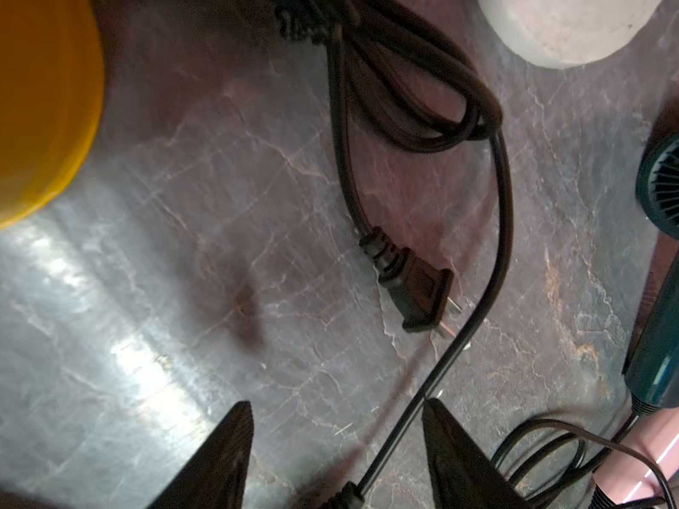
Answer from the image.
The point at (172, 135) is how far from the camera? It's roughly 3.3 inches from the lens.
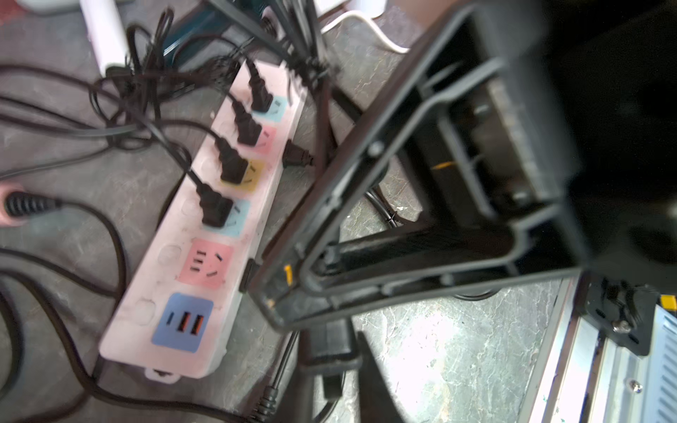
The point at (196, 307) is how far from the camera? It's roughly 7.2 inches from the lens.
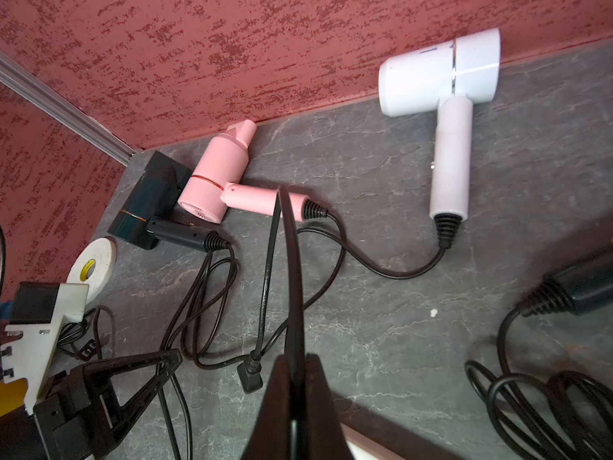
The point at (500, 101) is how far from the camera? It's roughly 11.9 inches from the lens.
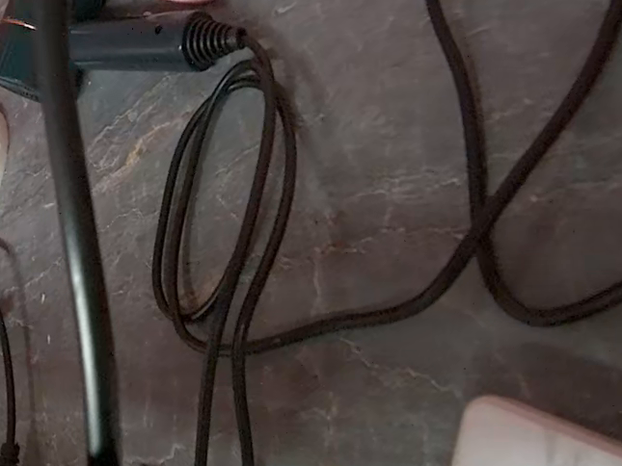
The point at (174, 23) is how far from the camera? It's roughly 13.7 inches from the lens.
